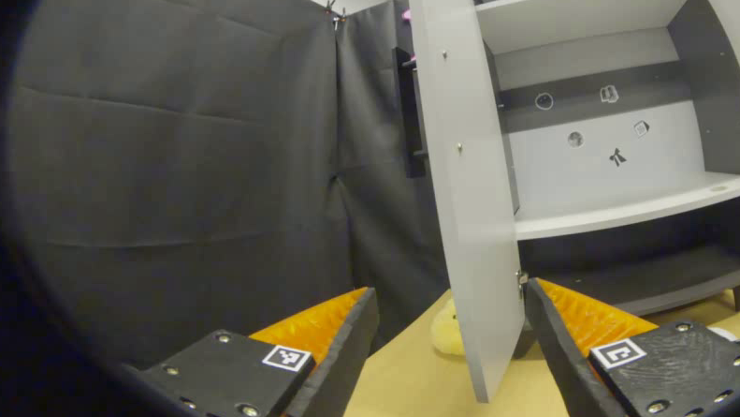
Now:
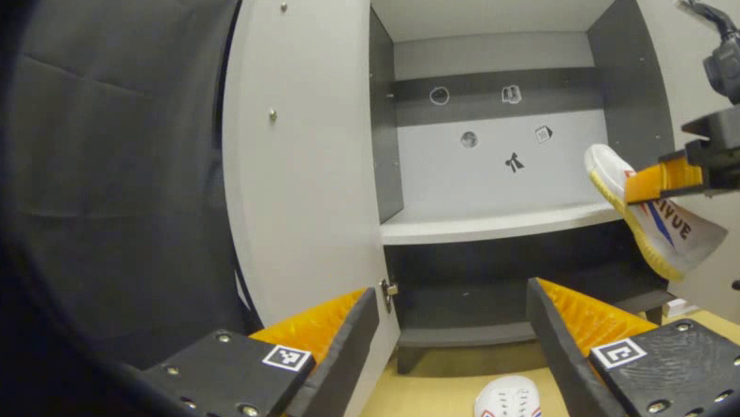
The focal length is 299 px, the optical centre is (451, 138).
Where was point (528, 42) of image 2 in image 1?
[617, 43]
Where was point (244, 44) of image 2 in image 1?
[430, 93]
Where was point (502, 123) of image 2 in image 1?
[603, 121]
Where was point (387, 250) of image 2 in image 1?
[519, 245]
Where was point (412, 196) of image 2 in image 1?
[527, 195]
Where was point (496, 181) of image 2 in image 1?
[603, 175]
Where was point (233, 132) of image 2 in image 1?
[438, 164]
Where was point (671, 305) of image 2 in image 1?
out of view
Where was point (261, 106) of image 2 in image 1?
[448, 140]
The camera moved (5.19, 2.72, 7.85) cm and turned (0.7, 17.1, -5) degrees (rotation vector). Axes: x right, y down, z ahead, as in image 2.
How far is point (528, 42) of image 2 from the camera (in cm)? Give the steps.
In image 1: (617, 43)
Lens distortion: too large to triangulate
Depth ≈ 69.6 cm
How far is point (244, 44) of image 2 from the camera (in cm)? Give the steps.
In image 1: (430, 93)
Lens distortion: too large to triangulate
Depth ≈ 15.7 cm
